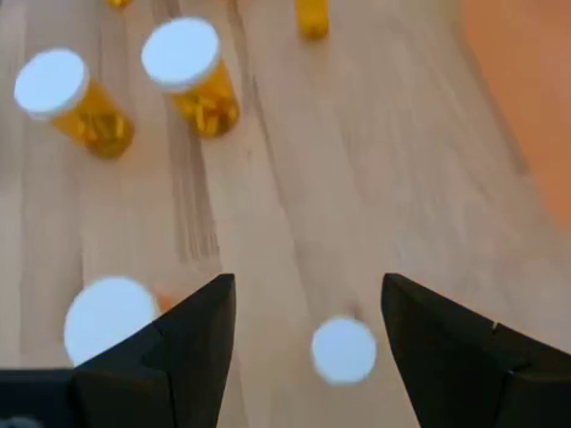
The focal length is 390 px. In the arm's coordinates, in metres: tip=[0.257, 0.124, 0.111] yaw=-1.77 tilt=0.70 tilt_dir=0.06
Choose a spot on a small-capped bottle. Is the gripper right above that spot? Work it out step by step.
Small-capped bottle: pixel (343, 350)
Going straight down, the gripper lands at: (334, 318)
Gap right in the image: about 0.007 m
Gap up in the image: about -0.017 m
Image right, in the arm's axes = (cos(yaw), sin(yaw)) = (cos(-1.77), sin(-1.77)) = (-0.198, -0.980)
Image up, in the arm's axes = (-sin(yaw), cos(yaw)) = (0.980, -0.198)
Move = gap right * image right + gap up * image up = 0.007 * (-0.198, -0.980) + (-0.017) * (0.980, -0.198) = (-0.018, -0.003) m
New position = tip + move = (0.257, 0.124) + (-0.018, -0.003) = (0.239, 0.121) m
Distance to move = sqrt((-0.018)^2 + (-0.003)^2) = 0.018 m
Lined up (within 0.02 m)? 0.018 < 0.02, so yes
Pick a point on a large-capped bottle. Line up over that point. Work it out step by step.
Large-capped bottle: pixel (111, 319)
Going straight down, the gripper lands at: (334, 318)
Gap right in the image: about -0.097 m
Gap up in the image: about -0.003 m
Image right, in the arm's axes = (cos(yaw), sin(yaw)) = (cos(-1.77), sin(-1.77)) = (-0.198, -0.980)
Image up, in the arm's axes = (-sin(yaw), cos(yaw)) = (0.980, -0.198)
Move = gap right * image right + gap up * image up = -0.097 * (-0.198, -0.980) + (-0.003) * (0.980, -0.198) = (0.016, 0.096) m
New position = tip + move = (0.257, 0.124) + (0.016, 0.096) = (0.273, 0.220) m
Distance to move = sqrt(0.016^2 + 0.096^2) = 0.097 m
Lined up before moving (within 0.02 m)? 0.097 >= 0.02, so no
